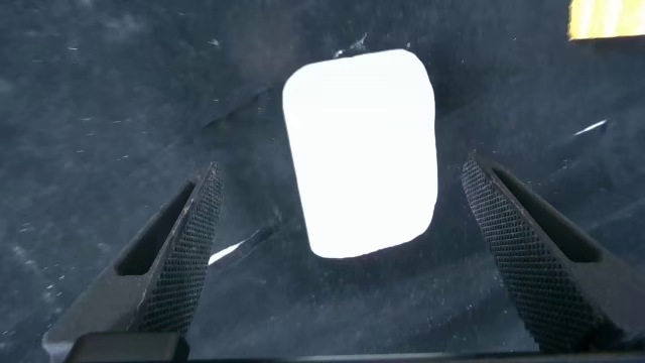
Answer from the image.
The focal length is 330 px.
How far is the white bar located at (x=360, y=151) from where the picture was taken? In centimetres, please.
Approximately 13.1 cm
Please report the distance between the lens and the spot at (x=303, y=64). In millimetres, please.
Approximately 132 mm
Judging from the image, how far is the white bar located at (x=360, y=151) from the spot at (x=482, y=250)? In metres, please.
Approximately 0.104 m
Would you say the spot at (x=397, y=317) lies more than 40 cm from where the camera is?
No
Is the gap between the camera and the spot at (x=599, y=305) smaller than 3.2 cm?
No
